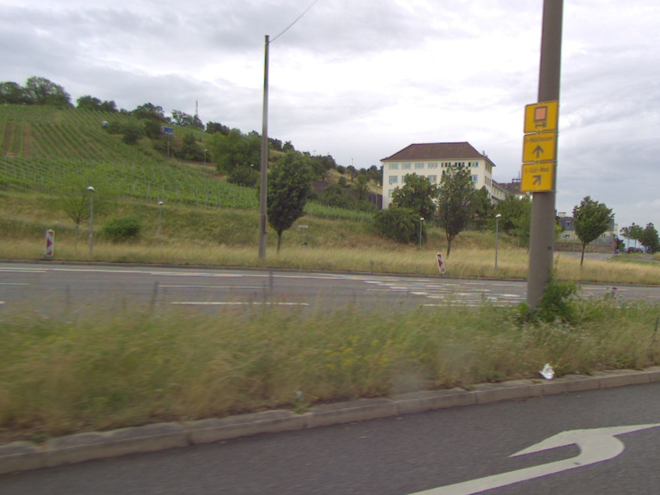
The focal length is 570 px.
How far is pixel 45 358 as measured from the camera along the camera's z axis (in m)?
5.73

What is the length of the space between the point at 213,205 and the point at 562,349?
66.0 metres

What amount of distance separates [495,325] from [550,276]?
4.52 ft

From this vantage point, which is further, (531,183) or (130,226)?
(130,226)

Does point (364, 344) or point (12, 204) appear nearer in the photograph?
point (364, 344)

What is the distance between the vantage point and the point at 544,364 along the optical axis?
677 cm

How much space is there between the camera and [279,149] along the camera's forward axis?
38.6 m

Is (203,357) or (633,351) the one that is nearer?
(203,357)

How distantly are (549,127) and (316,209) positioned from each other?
2738 inches

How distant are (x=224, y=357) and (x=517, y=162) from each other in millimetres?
5877

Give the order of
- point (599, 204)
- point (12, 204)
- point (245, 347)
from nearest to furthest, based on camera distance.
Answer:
point (245, 347)
point (599, 204)
point (12, 204)

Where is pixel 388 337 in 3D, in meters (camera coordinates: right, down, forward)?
(0.77, 1.11, 7.29)

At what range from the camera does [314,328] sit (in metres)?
6.50

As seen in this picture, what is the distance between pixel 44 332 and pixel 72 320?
1274mm

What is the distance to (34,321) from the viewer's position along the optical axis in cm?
650

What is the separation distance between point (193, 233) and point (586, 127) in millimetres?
50000

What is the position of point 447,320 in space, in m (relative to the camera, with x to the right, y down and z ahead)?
(1.52, 0.92, 7.28)

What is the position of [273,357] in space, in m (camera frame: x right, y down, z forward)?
(-0.60, 1.14, 6.16)

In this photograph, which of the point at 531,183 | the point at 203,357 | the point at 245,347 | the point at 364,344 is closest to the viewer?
the point at 203,357

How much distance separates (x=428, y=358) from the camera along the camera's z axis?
6.63 meters

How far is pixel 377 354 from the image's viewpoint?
5596 mm

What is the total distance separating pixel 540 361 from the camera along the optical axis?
6767 millimetres

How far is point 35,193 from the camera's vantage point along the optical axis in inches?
2231
